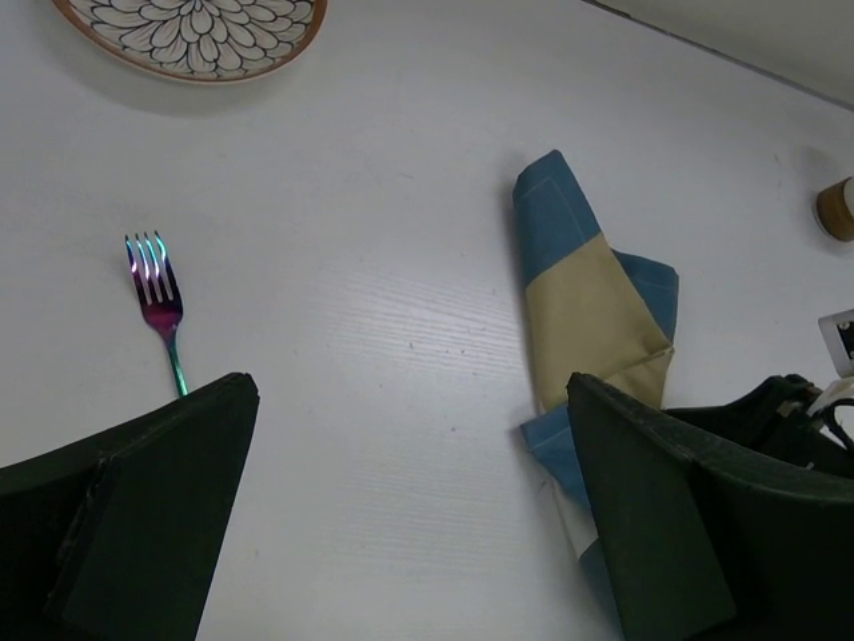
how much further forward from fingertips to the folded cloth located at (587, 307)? 22.3cm
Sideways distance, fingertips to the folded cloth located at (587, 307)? right by 14.6cm
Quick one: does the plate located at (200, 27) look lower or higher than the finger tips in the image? higher
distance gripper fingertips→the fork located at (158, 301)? 27.7cm
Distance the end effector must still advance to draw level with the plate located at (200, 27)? 36.3cm
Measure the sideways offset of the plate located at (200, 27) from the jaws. left by 17.6cm
